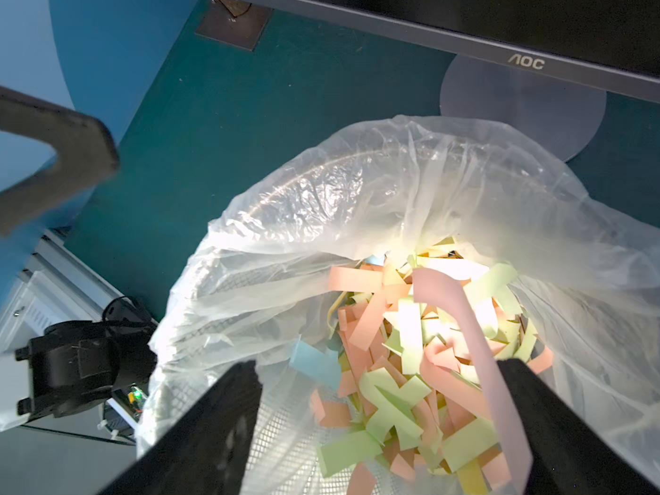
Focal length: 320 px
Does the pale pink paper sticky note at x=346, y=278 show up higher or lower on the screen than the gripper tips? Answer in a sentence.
In the image, the pale pink paper sticky note at x=346, y=278 appears higher than the gripper tips.

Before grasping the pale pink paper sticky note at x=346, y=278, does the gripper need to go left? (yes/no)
Yes

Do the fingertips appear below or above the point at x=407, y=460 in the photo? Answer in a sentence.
The fingertips appear above the point at x=407, y=460 in the photo.

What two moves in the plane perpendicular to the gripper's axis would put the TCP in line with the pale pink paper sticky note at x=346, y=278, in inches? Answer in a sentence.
It's 1.1 inches left and 3.9 inches down in the gripper's frame.

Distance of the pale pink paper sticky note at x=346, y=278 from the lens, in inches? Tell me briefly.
Somewhere near 11.5 inches.

